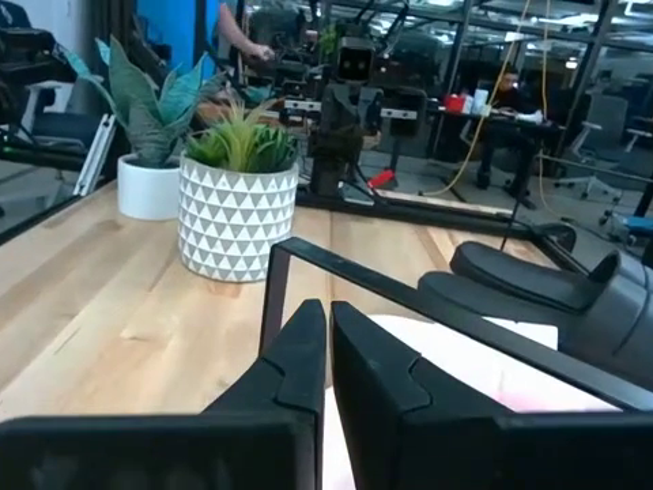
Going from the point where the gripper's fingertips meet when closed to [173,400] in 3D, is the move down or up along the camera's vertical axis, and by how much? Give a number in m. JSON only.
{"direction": "down", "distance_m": 0.095}

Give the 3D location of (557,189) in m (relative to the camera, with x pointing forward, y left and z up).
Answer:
(5.161, -2.577, 0.621)

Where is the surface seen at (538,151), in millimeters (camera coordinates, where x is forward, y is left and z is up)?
(5004, -2299, 1020)

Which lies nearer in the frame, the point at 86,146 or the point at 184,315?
the point at 184,315

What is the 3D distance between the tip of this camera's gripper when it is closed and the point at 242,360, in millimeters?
282

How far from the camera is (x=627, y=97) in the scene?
15.228ft

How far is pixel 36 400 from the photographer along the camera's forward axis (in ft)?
0.95

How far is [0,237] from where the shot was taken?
0.48 m

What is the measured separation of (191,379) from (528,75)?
17.551 feet

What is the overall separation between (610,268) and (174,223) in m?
0.51

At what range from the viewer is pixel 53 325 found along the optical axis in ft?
1.19

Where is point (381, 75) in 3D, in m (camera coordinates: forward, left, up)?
(0.593, -0.072, 0.225)

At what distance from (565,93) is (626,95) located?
1.775 feet

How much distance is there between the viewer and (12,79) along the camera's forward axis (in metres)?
0.74

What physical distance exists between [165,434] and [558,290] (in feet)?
1.52

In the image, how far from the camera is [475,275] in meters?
0.45

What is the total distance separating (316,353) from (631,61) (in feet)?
18.91

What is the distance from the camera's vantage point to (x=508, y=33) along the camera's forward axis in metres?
4.72

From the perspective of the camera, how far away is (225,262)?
0.47 m

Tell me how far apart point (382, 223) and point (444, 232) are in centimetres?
10.7

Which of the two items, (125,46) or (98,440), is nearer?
(98,440)

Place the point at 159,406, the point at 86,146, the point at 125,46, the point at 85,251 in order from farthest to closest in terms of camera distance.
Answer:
the point at 86,146
the point at 125,46
the point at 85,251
the point at 159,406

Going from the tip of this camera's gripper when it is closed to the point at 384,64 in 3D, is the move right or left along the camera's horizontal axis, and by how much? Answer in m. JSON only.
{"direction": "right", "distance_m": 0.075}

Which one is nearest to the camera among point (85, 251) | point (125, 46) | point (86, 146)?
point (85, 251)

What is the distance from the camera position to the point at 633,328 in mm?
298

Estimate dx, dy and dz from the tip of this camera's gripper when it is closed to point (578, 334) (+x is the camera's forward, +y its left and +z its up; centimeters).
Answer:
(19.7, -16.5, -4.1)

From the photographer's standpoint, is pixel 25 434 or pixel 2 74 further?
pixel 2 74
